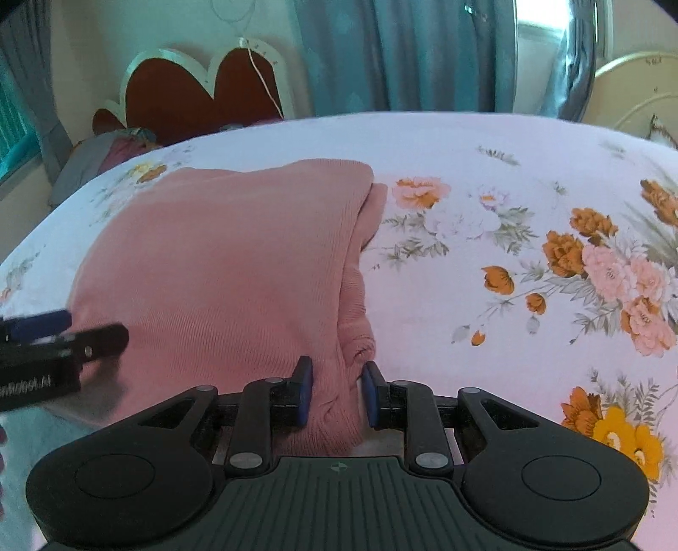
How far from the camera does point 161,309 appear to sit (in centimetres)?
14.5

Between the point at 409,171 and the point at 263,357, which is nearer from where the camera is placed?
the point at 263,357

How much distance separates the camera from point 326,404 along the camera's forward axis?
117mm

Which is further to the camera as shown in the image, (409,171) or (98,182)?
(98,182)

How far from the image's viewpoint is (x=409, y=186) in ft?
0.85

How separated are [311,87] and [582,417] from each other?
140.1 cm

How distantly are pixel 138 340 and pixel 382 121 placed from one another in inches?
16.21

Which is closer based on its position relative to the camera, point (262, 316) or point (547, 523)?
point (547, 523)

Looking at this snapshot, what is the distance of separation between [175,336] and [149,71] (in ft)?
5.90

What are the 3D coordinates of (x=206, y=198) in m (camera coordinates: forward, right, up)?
(0.222, -0.099, 0.072)

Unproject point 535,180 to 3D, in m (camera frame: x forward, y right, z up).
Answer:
(0.247, 0.192, 0.108)

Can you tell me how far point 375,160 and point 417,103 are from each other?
107.3cm

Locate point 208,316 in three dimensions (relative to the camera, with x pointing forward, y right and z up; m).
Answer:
(0.140, -0.060, -0.011)

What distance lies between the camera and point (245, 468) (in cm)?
5.5

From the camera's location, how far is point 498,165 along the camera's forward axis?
0.27 metres

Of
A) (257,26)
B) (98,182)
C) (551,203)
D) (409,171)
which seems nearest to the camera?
(551,203)

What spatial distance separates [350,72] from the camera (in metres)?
1.05

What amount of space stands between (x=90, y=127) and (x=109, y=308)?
223.8 centimetres

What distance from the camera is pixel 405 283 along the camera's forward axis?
0.18m

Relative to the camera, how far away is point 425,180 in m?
0.26

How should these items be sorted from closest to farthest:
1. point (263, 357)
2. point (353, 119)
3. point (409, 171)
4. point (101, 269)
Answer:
point (263, 357) → point (101, 269) → point (409, 171) → point (353, 119)

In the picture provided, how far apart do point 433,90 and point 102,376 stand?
1.35 m

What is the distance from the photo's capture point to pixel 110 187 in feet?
1.42
